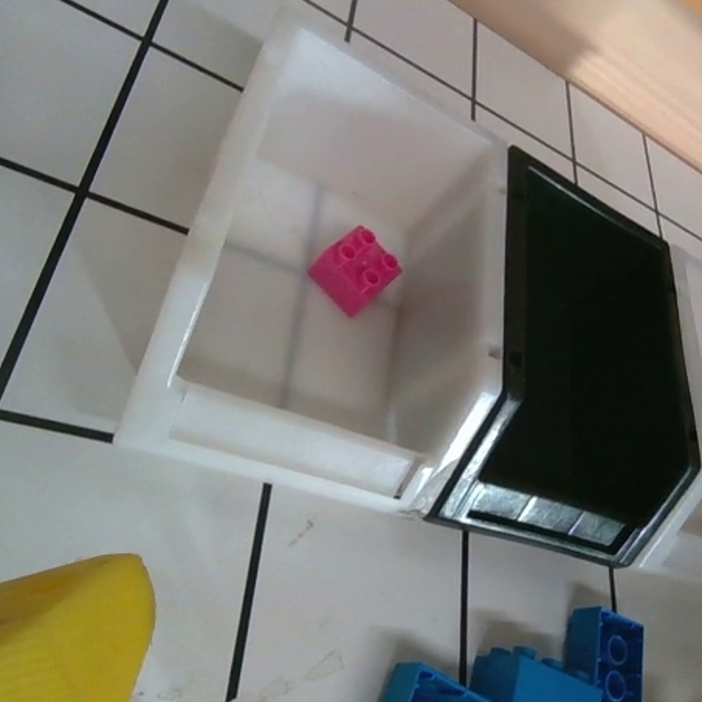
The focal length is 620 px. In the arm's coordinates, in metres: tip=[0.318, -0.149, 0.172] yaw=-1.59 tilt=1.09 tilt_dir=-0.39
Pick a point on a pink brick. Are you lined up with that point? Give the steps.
Pink brick: pixel (357, 271)
Spot straight below the gripper: (176, 646)
Error right in the picture ~ 0.044 m
Error up in the picture ~ 0.166 m
Picture right, in the arm's axes = (cos(yaw), sin(yaw)) = (cos(-1.59), sin(-1.59)) = (-0.019, -1.000)
Picture up, in the arm's axes = (-sin(yaw), cos(yaw)) = (1.000, -0.019)
Move = error right * picture right + error up * picture up = 0.044 * (-0.019, -1.000) + 0.166 * (1.000, -0.019) = (0.165, -0.047) m
Target = tip + move = (0.318, -0.149) + (0.165, -0.047) = (0.483, -0.196) m
Distance to move = sqrt(0.165**2 + (-0.047)**2) = 0.172 m
Lined up (within 0.02 m)? 0.172 >= 0.02, so no
